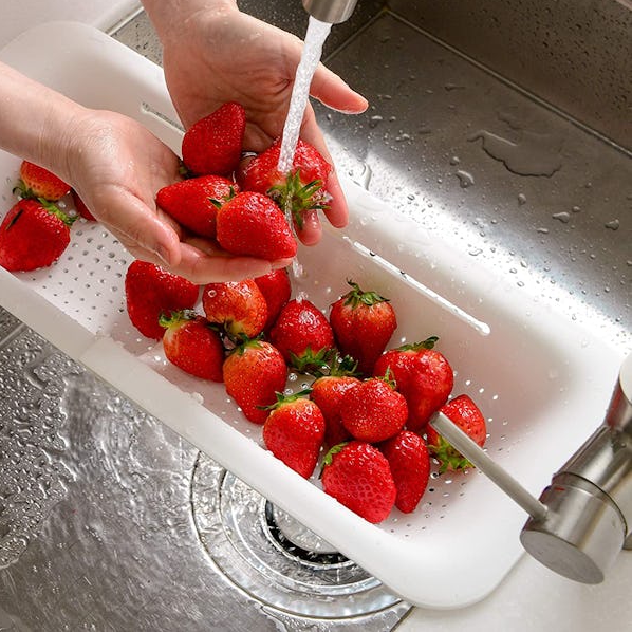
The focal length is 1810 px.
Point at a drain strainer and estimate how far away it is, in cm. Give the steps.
Position in the image: (279, 554)
Edge pixels: (192, 495), (389, 628)
Size in the image = √((389 - 192)² + (628 - 495)²) = 238 px
Physical size ≈ 15.3 cm
Distance from the camera = focal length · physical size / size in the image = 1810 · 15.3 / 238 = 116.4 cm
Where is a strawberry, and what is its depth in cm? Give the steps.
Position in the image: (419, 378)
Edge pixels: (406, 345), (431, 415)
Size in the image = √((431 - 406)² + (415 - 345)²) = 74 px
Physical size ≈ 4.6 cm
Distance from the camera = focal length · physical size / size in the image = 1810 · 4.6 / 74 = 112.5 cm
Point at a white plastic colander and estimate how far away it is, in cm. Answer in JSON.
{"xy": [377, 255], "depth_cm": 115.5}
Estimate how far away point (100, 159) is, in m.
1.076
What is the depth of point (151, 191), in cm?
111.5
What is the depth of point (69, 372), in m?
1.273
